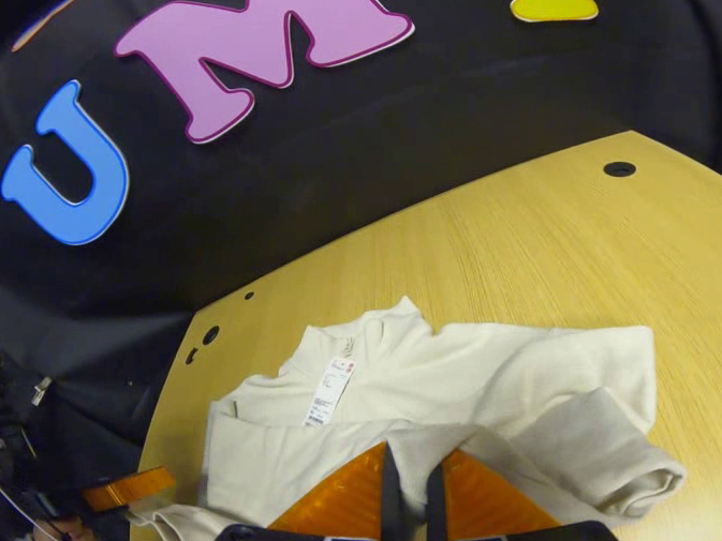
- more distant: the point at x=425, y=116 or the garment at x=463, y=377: The point at x=425, y=116
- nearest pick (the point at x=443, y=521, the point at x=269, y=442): The point at x=443, y=521
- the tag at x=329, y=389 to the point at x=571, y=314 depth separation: 0.086 m
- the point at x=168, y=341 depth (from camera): 0.777 m
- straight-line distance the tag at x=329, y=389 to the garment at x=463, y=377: 0.166 m
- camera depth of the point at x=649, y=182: 0.371 m
